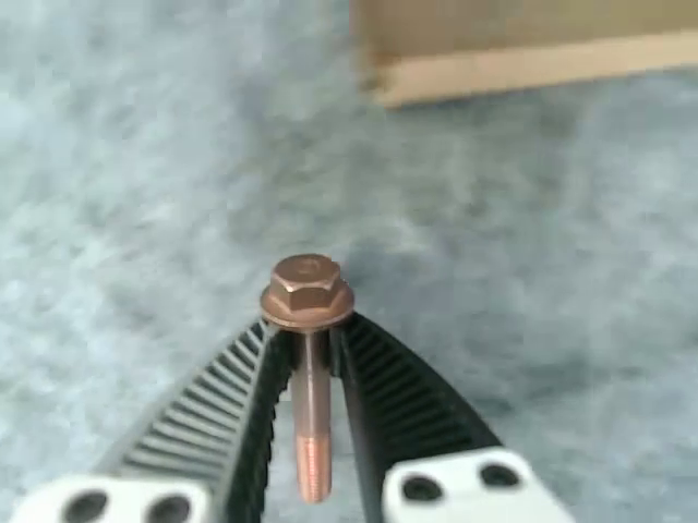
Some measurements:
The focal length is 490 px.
Would you say the spot at [67, 204] is behind the spot at [202, 416], depth-wise, from the camera's view?
A) Yes
B) No
A)
What's the distance from my viewpoint to the bolt at pixel [311, 292]?
A) 6.9 centimetres
B) 10.4 centimetres
B)
Say the depth of the spot at [578, 340].
A) 6.9 centimetres
B) 13.3 centimetres
B)
Tell me the distance from the viewpoint to the spot at [504, 377].
A) 13.7 centimetres
B) 8.2 centimetres
A)
Estimate depth: the spot at [634, 398].
A) 25.7 centimetres
B) 13.9 centimetres
B)
Is the spot at [611, 173] less than 20 centimetres out from the lens?
A) No
B) Yes
B)
